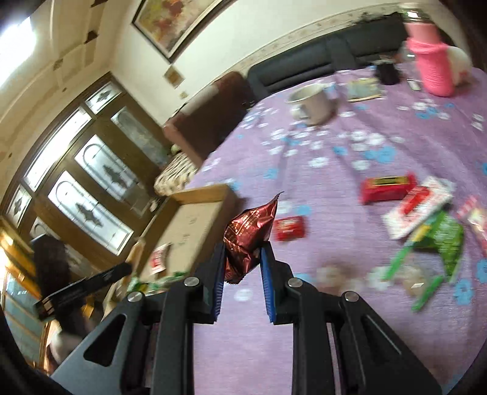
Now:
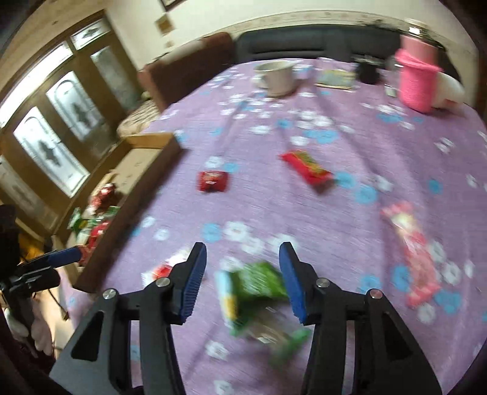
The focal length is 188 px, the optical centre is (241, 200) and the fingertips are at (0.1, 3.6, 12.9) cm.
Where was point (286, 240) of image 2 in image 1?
[383, 272]
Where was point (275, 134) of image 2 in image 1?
[335, 164]
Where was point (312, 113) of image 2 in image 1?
[361, 133]
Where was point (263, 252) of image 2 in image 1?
[363, 290]
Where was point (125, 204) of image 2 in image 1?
[195, 266]
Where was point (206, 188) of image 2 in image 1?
[284, 237]
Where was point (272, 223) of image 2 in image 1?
[366, 258]
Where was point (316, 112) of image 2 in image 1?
[365, 130]
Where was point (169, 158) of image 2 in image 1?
[229, 210]
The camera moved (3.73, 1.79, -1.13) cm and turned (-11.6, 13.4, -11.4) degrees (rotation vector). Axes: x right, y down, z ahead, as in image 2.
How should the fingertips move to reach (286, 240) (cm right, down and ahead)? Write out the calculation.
Same point in image 1: (383, 272)
Lens distortion: too large to triangulate
Depth by eye ≈ 16.5 cm
Right of the camera = (x − centre x) × depth / focal length = (286 − 241) × 16.5 / 188 = 3.9 cm
Down from the camera = (y − centre y) × depth / focal length = (240 − 200) × 16.5 / 188 = 3.5 cm
Offset = (right, down, depth) − fingertips = (3.9, 3.5, 16.5) − (0.1, 3.6, 12.9) = (3.8, -0.1, 3.6) cm
Between the fingers? no
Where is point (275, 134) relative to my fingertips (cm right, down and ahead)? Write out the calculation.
Same point in image 1: (335, 164)
Lens distortion: too large to triangulate
Depth by eye ≈ 25.5 cm
Right of the camera ≈ 4.8 cm
Down from the camera ≈ -9.5 cm
Offset = (right, down, depth) − fingertips = (4.8, -9.5, 25.5) − (0.1, 3.6, 12.9) = (4.7, -13.1, 12.6) cm
Between the fingers? no
